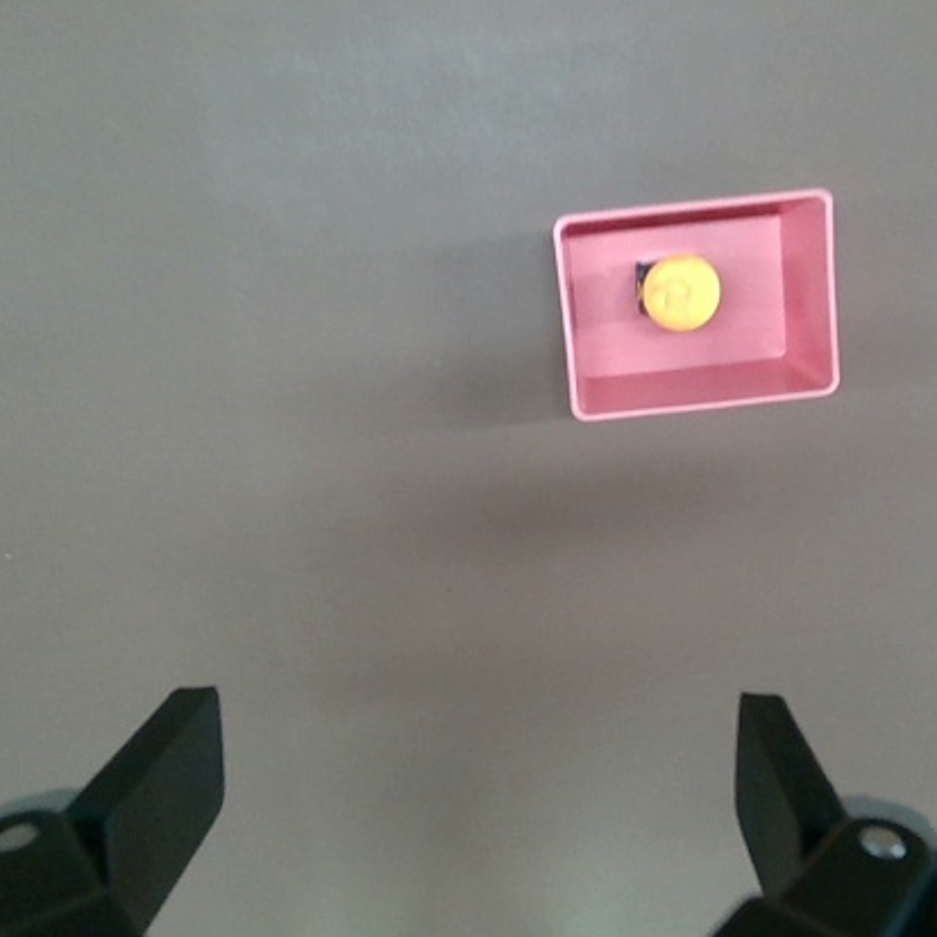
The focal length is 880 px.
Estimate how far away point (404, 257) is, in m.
0.521
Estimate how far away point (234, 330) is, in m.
0.528
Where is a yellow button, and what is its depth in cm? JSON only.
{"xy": [679, 289], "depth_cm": 44.5}
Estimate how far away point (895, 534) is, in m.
0.563
